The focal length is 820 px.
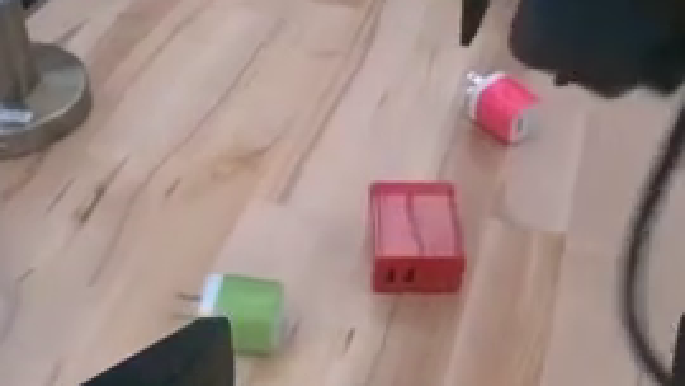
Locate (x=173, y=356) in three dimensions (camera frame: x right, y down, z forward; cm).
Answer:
(-1.8, 1.8, 9.1)

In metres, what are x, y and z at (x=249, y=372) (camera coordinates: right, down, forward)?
(-0.044, 0.086, 0.395)

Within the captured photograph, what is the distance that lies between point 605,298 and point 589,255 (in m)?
0.032

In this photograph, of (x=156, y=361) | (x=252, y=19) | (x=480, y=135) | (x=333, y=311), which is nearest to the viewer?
(x=156, y=361)

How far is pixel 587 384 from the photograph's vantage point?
1.282ft

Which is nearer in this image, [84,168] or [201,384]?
[201,384]

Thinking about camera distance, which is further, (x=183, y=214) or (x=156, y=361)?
(x=183, y=214)

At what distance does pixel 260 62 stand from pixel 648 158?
0.891ft

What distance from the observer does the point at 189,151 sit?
511 millimetres

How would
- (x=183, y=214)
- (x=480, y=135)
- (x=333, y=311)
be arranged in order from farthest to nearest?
(x=480, y=135), (x=183, y=214), (x=333, y=311)

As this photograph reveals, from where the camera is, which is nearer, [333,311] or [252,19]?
[333,311]

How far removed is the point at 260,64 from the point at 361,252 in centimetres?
19.2

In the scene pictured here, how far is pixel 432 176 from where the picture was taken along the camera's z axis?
1.643 ft

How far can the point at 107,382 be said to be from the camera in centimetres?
8.4

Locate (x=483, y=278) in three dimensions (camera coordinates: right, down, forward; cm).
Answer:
(7.6, 4.6, 44.0)

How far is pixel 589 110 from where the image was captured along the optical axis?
1.818ft

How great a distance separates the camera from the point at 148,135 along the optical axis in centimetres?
52.1

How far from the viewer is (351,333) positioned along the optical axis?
0.411 m

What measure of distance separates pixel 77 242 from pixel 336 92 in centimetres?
20.0

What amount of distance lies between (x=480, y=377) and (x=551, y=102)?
0.238m

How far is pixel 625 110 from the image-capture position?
555mm

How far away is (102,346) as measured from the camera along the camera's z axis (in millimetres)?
403

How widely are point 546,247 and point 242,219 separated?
173 millimetres
